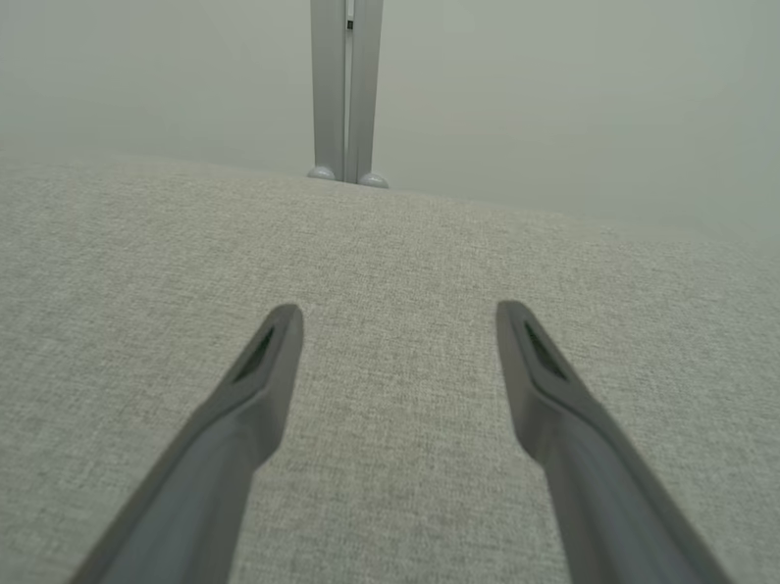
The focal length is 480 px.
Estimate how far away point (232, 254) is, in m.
0.23
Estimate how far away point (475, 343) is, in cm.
19.4
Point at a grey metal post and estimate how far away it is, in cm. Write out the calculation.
Location: (346, 55)
Opposite edges: (311, 57), (378, 57)
Size in pixels = 378 − 311 = 67 px
True size ≈ 7.8 cm
Distance from the camera = focal length × true size / size in pixels = 480 × 7.8 / 67 = 55.9 cm
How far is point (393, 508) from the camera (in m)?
0.14
